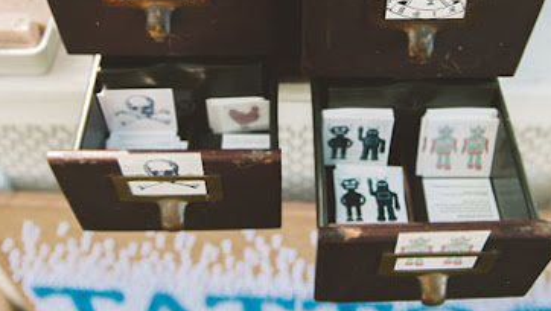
Find the depth of the brass label holder at (423, 23).
(1) 2.335 meters
(2) 0.596 meters
(3) 4.622 meters
(4) 1.180 meters
2

